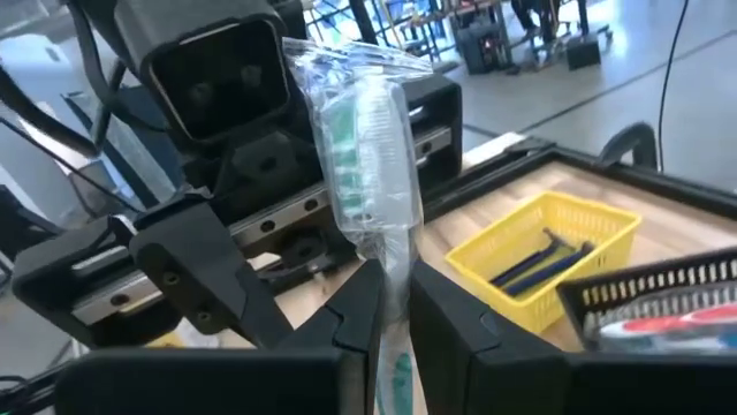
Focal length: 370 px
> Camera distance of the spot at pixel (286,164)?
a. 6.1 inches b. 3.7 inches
a.
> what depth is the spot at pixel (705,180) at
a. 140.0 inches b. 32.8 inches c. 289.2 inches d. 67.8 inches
d.
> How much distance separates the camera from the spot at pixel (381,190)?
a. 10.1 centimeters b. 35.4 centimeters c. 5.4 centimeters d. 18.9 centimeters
a.
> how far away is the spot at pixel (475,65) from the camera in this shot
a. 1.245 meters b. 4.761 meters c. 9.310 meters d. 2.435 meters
b.
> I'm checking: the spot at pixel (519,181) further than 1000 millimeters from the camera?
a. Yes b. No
b.
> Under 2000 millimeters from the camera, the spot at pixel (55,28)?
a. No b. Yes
a.
